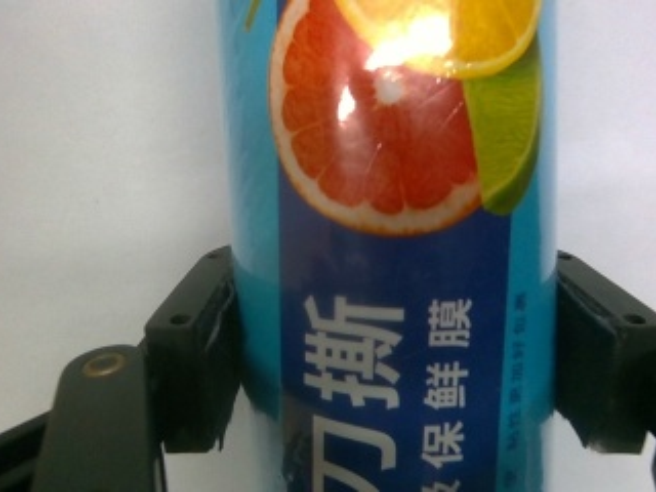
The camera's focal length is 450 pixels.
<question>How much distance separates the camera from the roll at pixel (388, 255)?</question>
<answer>5.7 cm, roughly.</answer>
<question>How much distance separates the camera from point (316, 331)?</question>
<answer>6.2 cm, roughly.</answer>
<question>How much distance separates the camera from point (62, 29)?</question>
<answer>12.0 cm, roughly.</answer>
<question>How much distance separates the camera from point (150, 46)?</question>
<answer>12.2 cm, roughly.</answer>
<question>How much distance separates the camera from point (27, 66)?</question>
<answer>11.9 cm, roughly.</answer>
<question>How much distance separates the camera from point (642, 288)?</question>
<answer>14.5 cm, roughly.</answer>
